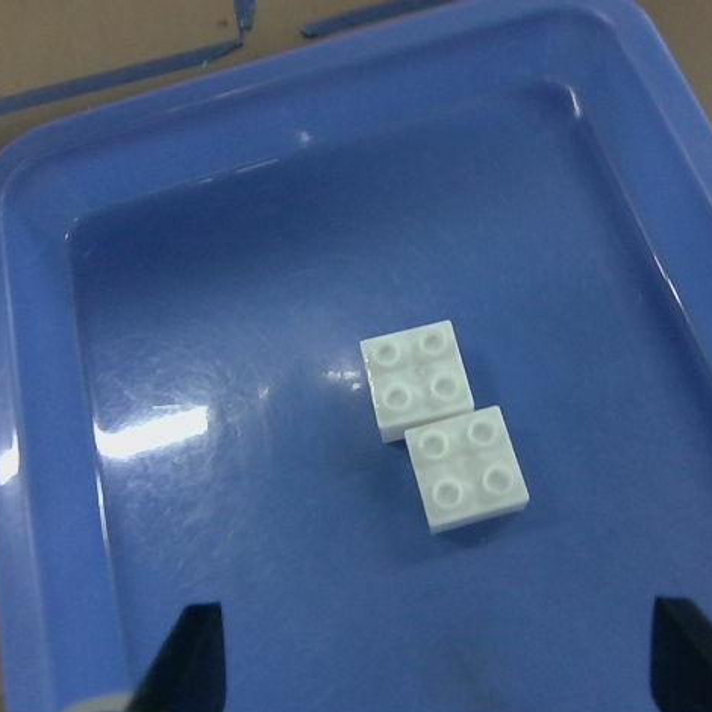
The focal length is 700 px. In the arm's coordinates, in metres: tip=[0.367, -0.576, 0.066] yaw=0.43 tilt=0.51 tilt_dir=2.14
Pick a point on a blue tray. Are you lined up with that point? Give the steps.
Blue tray: pixel (508, 170)
Going straight down, the gripper lands at: (438, 635)
Error right in the image ≈ 0.035 m
Error up in the image ≈ 0.172 m
Image right, in the arm's axes = (cos(yaw), sin(yaw)) = (cos(0.43), sin(0.43)) = (0.909, 0.417)
Image up, in the arm's axes = (-sin(yaw), cos(yaw)) = (-0.417, 0.909)
Move = error right × image right + error up × image up = 0.035 × (0.909, 0.417) + 0.172 × (-0.417, 0.909) = (-0.040, 0.171) m
New position = tip + move = (0.367, -0.576) + (-0.040, 0.171) = (0.327, -0.405) m
Length of the move = √((-0.040)² + 0.171²) = 0.176 m
Lined up (within 0.02 m)? 0.176 ≥ 0.02, so no
